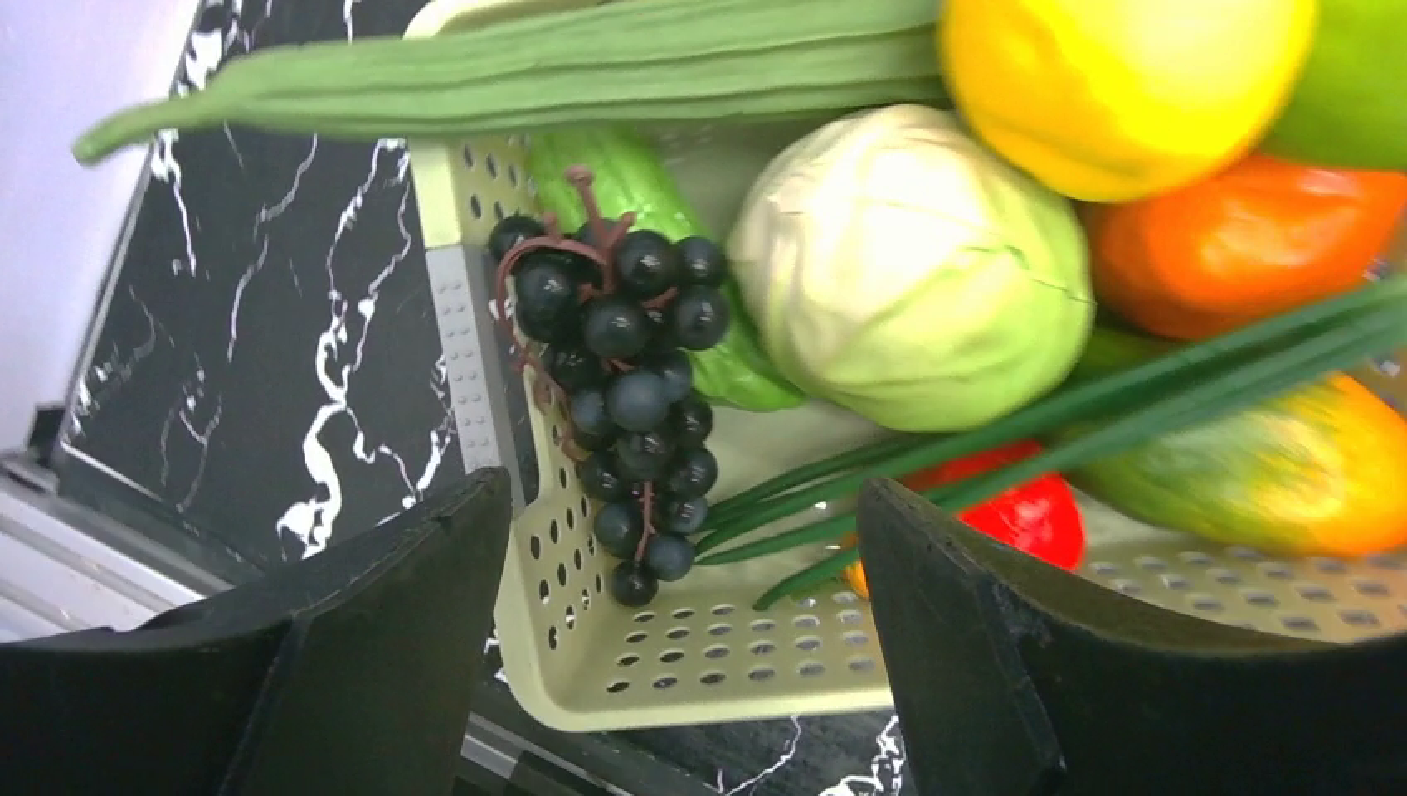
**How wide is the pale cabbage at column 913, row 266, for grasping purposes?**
Somewhere near 97 mm.

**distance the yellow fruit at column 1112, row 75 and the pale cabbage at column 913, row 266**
The distance is about 52 mm.

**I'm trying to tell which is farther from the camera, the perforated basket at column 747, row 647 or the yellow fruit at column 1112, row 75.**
The perforated basket is the more distant one.

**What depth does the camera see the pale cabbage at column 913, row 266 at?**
About 164 mm.

